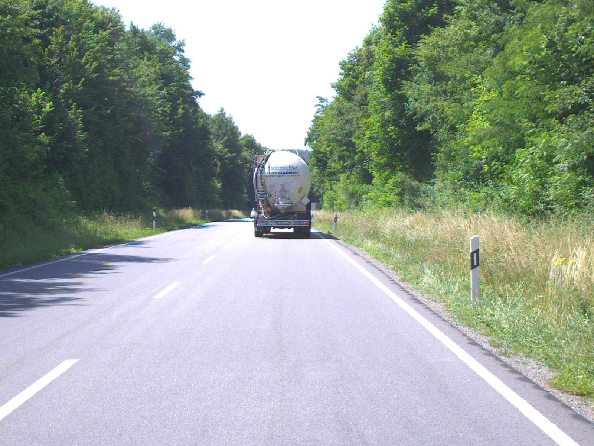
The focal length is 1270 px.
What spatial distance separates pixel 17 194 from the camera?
47.9 meters

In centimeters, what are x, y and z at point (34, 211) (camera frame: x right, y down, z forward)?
(-1099, -46, 5326)

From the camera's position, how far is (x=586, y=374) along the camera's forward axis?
11.5 m

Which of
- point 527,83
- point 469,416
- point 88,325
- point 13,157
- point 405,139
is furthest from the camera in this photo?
point 405,139

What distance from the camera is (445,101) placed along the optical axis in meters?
53.5

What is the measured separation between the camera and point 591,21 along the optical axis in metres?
30.1

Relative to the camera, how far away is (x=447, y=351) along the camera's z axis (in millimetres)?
13079

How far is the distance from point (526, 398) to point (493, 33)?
37.8 meters

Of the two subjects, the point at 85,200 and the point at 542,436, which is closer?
the point at 542,436

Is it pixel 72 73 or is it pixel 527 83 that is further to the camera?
pixel 72 73

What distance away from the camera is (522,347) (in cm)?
1392

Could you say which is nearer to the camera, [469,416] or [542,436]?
[542,436]

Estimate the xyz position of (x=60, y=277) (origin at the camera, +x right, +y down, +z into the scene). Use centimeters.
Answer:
(-474, 108, 2551)

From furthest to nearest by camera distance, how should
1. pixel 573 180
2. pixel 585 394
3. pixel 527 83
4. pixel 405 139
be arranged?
1. pixel 405 139
2. pixel 527 83
3. pixel 573 180
4. pixel 585 394

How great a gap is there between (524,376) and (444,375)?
70 cm

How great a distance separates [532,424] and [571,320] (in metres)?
7.10

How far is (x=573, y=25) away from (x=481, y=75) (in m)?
14.7

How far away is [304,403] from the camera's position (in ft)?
32.0

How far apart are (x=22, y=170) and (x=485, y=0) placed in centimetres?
1861

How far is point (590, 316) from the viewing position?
15.1 metres

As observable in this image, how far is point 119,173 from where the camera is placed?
251 ft

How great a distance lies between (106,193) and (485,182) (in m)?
29.9

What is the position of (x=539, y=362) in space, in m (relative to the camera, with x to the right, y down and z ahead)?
(2.42, 1.38, 12.70)
